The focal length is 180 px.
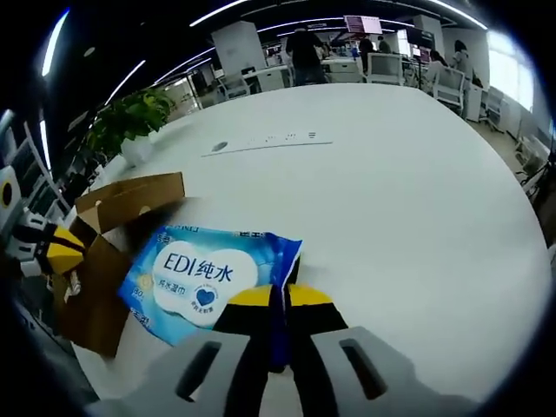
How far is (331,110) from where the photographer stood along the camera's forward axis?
0.412 meters

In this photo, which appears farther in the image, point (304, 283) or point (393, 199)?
point (393, 199)

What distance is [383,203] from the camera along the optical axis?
183mm

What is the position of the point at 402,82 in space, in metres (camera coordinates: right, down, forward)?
(1.543, -1.533, 1.488)

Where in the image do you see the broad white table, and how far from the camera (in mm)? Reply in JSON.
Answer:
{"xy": [391, 191], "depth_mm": 192}

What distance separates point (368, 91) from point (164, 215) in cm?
72.1

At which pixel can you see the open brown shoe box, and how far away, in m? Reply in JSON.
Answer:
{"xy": [129, 198], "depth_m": 0.168}

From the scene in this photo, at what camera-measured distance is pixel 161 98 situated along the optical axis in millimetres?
527

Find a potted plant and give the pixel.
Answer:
[129, 117]

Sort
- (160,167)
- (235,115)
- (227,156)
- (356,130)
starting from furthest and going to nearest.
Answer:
1. (235,115)
2. (160,167)
3. (227,156)
4. (356,130)

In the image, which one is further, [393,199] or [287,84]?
[287,84]

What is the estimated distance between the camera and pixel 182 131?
0.668 metres

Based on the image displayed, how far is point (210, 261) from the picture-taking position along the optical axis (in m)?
0.141

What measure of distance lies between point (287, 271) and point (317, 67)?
2.730 m

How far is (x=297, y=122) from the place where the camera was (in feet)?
1.286

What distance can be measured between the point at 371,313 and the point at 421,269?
0.063 meters

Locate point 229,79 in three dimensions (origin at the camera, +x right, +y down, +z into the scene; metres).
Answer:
(-0.863, -2.226, 2.601)

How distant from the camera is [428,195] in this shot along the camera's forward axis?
171 millimetres

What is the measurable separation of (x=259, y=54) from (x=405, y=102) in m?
5.422

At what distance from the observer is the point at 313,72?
6.678 ft

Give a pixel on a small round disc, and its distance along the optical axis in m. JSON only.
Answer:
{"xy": [219, 147], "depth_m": 0.400}
